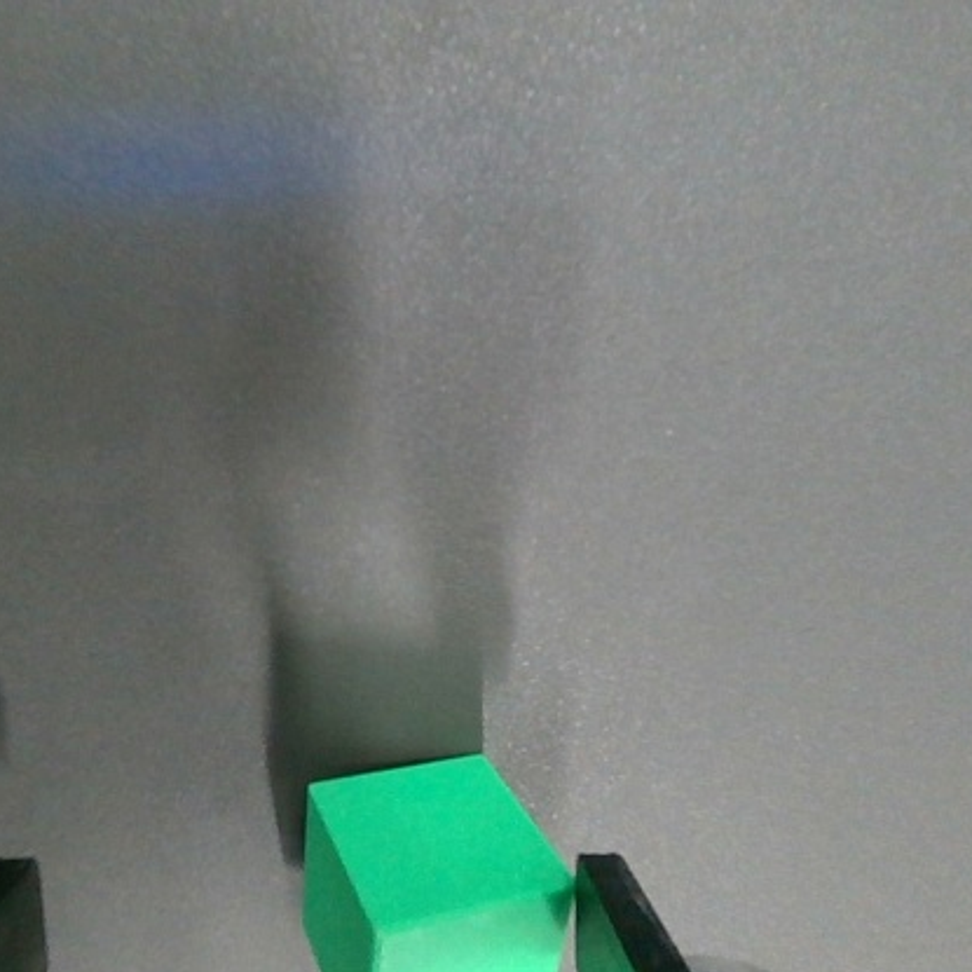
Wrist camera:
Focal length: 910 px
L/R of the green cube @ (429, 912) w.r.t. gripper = right
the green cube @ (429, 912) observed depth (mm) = 136
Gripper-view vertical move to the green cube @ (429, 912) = up
